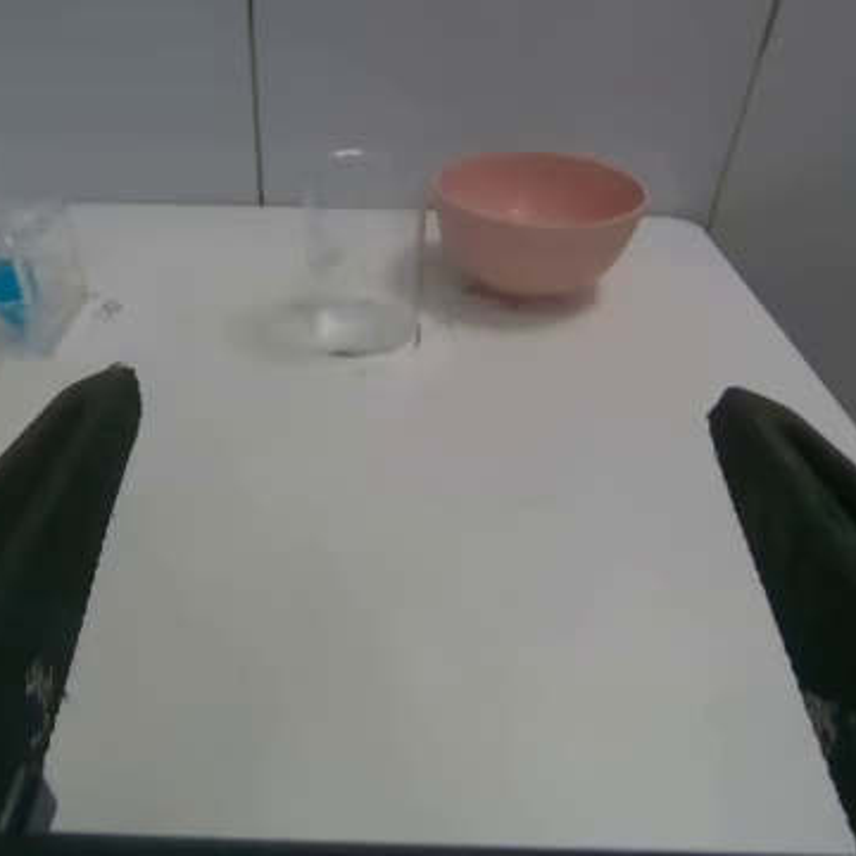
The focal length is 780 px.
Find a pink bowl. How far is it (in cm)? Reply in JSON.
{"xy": [548, 248], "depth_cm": 49.0}
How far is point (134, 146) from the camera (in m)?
0.662
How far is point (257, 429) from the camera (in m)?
0.432
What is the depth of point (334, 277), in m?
0.497
